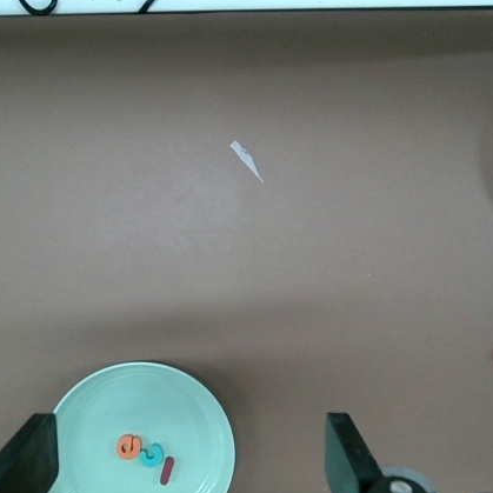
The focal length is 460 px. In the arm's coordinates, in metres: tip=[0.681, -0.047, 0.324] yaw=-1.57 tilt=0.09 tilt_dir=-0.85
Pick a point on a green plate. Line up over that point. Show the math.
Green plate: pixel (145, 399)
Where the gripper would land: (191, 301)
Offset right in the image ≈ -0.052 m
Offset up in the image ≈ -0.103 m
Image right, in the arm's axes = (cos(yaw), sin(yaw)) = (cos(-1.57), sin(-1.57)) = (0.001, -1.000)
Image up, in the arm's axes = (-sin(yaw), cos(yaw)) = (1.000, 0.001)
Move = offset right · image right + offset up · image up = -0.052 · (0.001, -1.000) + (-0.103) · (1.000, 0.001) = (-0.103, 0.052) m
New position = tip + move = (0.681, -0.047) + (-0.103, 0.052) = (0.578, 0.005) m
Length of the move = √((-0.103)² + 0.052²) = 0.115 m
Already lined up (within 0.02 m)? 0.115 ≥ 0.02, so no
